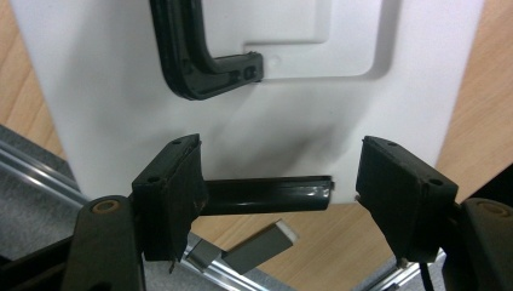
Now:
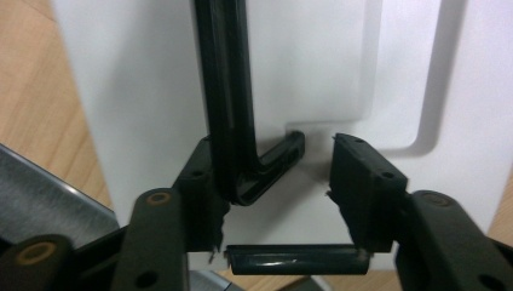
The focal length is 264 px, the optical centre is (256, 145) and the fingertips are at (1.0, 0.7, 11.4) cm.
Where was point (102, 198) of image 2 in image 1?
[51, 145]
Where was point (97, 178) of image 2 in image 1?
[44, 122]
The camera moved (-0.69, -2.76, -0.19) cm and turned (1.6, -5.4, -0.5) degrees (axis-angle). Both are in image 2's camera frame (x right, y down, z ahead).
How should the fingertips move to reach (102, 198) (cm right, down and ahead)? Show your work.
In image 1: (51, 145)
Lens distortion: small
Corrected for the turn = (51, 145) rotated by (-1.6, 5.4, 0.5) degrees = (88, 151)
Shift in y = 151 - 198 = -47 px
Pixels from centre = 151 - 145 = 6 px
Depth = (focal length * move down - pixels from centre * move ahead) / shift = (264 * (-2.76) - 6 * (-0.19)) / (-47) = (-728.64 - (-1.14)) / (-47) = -727.5 / (-47) = 15.5 cm
Right of the camera ~ -9.2 cm
Down from the camera ~ 3.1 cm
From the fingertips = (right, down, depth) - fingertips = (-9.2, 3.1, 15.5) - (1.0, 0.7, 11.4) = (-10.2, 2.4, 4.1) cm
Between the fingers? no
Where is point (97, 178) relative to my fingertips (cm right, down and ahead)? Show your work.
In image 1: (44, 122)
Lens distortion: small
Corrected for the turn = (44, 122) rotated by (-1.6, 5.4, 0.5) degrees = (83, 129)
Shift in y = 129 - 178 = -49 px
Pixels from centre = 129 - 145 = -16 px
Depth = (focal length * move down - pixels from centre * move ahead) / shift = (264 * (-2.76) - (-16) * (-0.19)) / (-49) = (-728.64 - 3.04) / (-49) = -731.68 / (-49) = 14.9 cm
Right of the camera = (x - centre x) * depth / focal length = (97 - 256) * 14.9 / 264 = -9.0 cm
Down from the camera = (y - centre y) * depth / focal length = (178 - 145) * 14.9 / 264 = 1.9 cm
From the fingertips = (right, down, depth) - fingertips = (-9.0, 1.9, 14.9) - (1.0, 0.7, 11.4) = (-10.0, 1.2, 3.5) cm
Between the fingers? no
